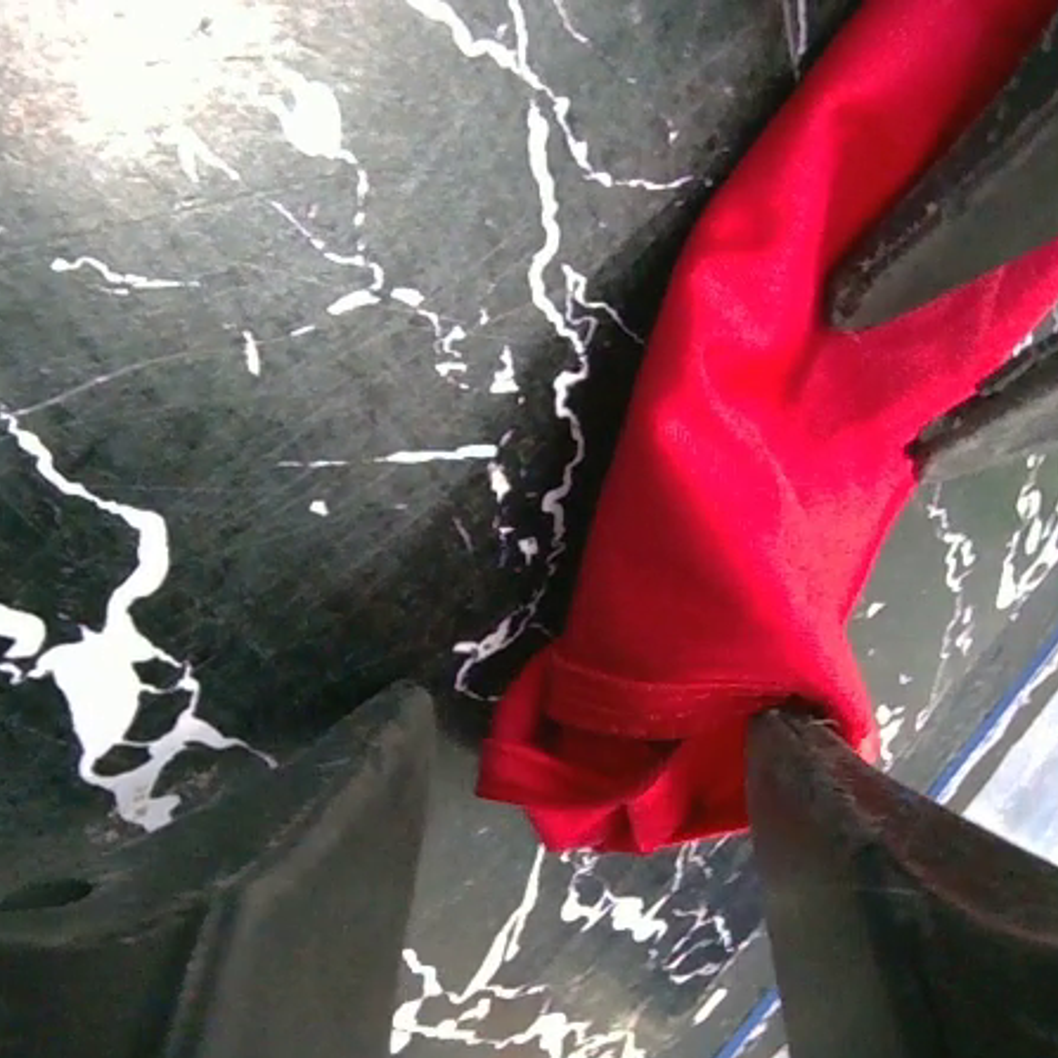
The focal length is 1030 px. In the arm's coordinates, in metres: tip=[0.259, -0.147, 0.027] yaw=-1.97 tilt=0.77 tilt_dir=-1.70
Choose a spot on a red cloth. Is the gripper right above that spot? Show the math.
Red cloth: at (758, 486)
Going straight down, the gripper lands at: (580, 699)
Gap right in the image ~ 0.027 m
Gap up in the image ~ 0.030 m
Image right, in the arm's axes = (cos(yaw), sin(yaw)) = (cos(-1.97), sin(-1.97)) = (-0.389, -0.921)
Image up, in the arm's axes = (-sin(yaw), cos(yaw)) = (0.921, -0.389)
Move = gap right * image right + gap up * image up = 0.027 * (-0.389, -0.921) + 0.030 * (0.921, -0.389) = (0.017, -0.037) m
New position = tip + move = (0.259, -0.147) + (0.017, -0.037) = (0.276, -0.184) m
Distance to move = sqrt(0.017**2 + (-0.037)**2) = 0.041 m
Lined up (within 0.02 m)? 0.041 >= 0.02, so no
